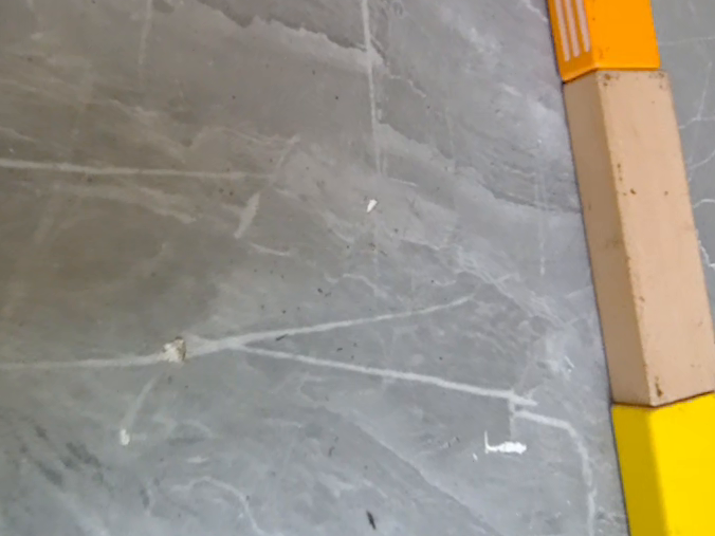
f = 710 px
<question>is the light orange wooden block at pixel x=625, y=151 thinner than 72 mm across
(yes/no)</question>
<answer>Yes</answer>
<question>the depth at the light orange wooden block at pixel x=625, y=151? Answer in a sentence.</question>
<answer>I'd estimate 201 mm.</answer>
